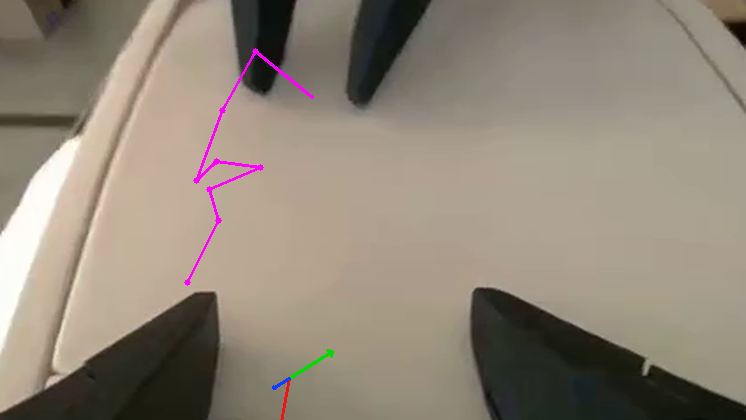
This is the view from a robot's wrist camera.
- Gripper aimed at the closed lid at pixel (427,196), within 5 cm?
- Yep
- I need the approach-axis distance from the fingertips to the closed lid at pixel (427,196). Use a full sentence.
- The along-axis distance from the fingertips to the closed lid at pixel (427,196) works out to 3.2 cm.
